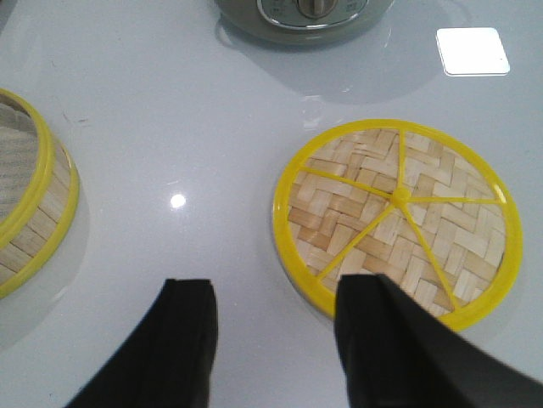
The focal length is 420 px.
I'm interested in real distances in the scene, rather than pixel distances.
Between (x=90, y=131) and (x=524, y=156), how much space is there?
465mm

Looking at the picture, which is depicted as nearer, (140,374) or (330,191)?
(140,374)

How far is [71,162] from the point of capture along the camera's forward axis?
0.43 metres

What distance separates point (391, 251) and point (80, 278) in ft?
0.91

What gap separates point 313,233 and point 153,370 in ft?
0.98

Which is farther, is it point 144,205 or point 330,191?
point 144,205

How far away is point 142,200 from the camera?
422 mm

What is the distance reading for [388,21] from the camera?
0.54 meters

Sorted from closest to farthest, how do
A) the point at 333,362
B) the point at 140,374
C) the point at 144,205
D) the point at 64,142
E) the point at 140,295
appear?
the point at 140,374
the point at 333,362
the point at 140,295
the point at 144,205
the point at 64,142

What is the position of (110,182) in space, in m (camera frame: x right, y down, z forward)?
(-0.164, -0.012, 0.434)

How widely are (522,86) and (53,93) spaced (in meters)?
0.54

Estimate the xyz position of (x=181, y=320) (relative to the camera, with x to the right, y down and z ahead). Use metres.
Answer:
(-0.019, 0.028, 0.092)

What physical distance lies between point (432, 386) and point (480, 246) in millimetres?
323

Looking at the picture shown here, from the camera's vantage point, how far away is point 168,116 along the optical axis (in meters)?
0.48

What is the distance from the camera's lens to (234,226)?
405 mm

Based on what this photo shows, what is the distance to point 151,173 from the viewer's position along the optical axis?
1.436 ft

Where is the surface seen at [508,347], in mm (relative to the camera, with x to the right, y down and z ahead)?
(196, 125, 344)

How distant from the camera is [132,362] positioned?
8.0cm

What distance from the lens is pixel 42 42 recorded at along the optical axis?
54.5cm

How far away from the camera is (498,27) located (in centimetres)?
53.0

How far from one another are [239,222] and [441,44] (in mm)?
339

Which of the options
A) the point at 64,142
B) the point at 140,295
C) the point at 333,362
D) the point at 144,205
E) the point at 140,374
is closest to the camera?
the point at 140,374

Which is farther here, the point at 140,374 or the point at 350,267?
the point at 350,267
